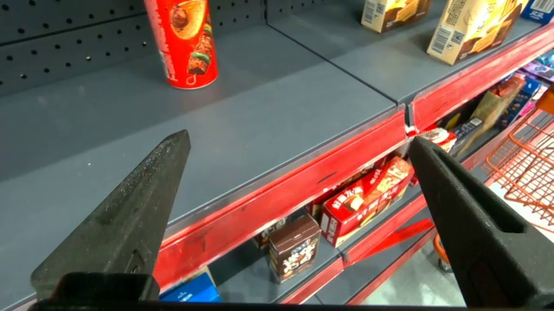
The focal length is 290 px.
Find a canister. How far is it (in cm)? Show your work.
Pixel: (181, 43)
Edge pixels: (157, 46), (213, 38)
Size in pixels = √((213 − 157)² + (46 − 38)²) = 57 px
True size ≈ 6.1 cm
Depth = focal length × true size ÷ size in pixels = 290 × 6.1 ÷ 57 = 31.0 cm
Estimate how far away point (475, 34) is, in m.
0.36
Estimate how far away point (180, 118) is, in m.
0.31
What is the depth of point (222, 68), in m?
0.38
